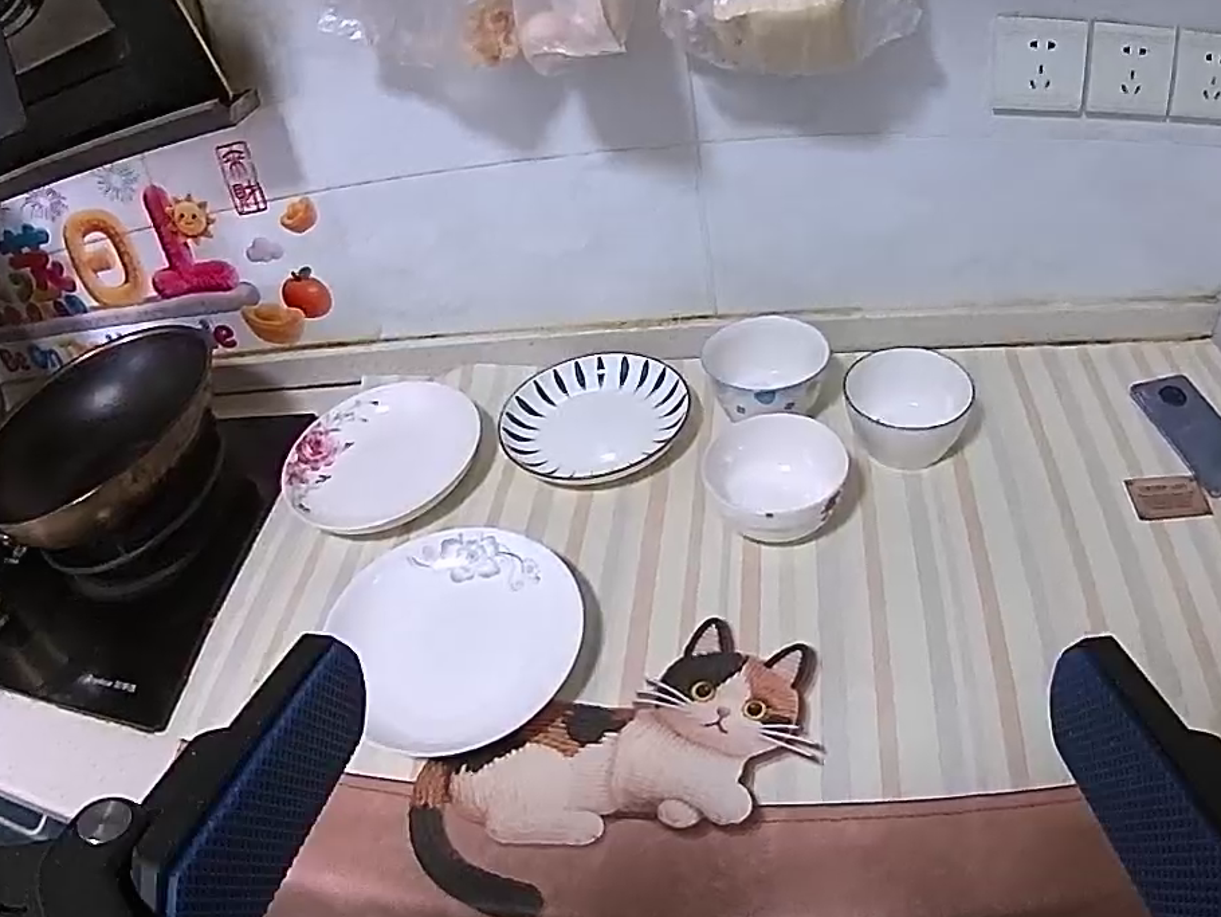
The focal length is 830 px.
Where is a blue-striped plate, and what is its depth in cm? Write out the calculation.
Position in the image: (592, 418)
Opposite edges: (509, 457), (685, 380)
Apparent size = sqrt((685 - 509)**2 + (457 - 380)**2) = 192 px
Physical size ~ 18.1 cm
Distance from the camera = focal length * physical size / apparent size = 830 * 18.1 / 192 = 78.2 cm
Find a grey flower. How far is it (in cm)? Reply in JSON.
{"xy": [454, 639], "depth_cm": 59.0}
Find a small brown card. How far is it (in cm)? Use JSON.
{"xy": [1166, 497], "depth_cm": 62.5}
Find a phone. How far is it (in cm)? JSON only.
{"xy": [1198, 435], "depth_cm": 66.7}
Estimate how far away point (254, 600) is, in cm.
63.3
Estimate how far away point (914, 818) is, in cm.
45.3
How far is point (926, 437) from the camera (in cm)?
64.8
